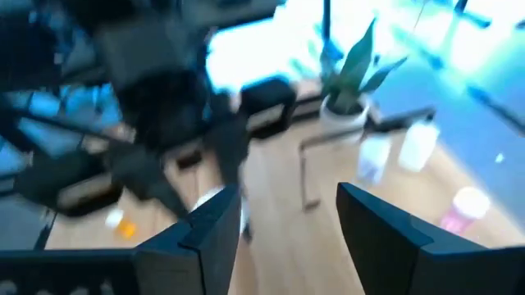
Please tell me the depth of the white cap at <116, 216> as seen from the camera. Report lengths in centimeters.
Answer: 48.2 centimeters
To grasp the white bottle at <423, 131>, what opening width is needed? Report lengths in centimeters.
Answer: 3.5 centimeters
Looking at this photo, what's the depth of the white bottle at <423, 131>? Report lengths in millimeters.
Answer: 324 millimeters
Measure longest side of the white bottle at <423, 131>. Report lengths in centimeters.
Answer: 6.8 centimeters
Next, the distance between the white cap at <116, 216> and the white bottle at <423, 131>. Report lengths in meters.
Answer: 0.515 meters
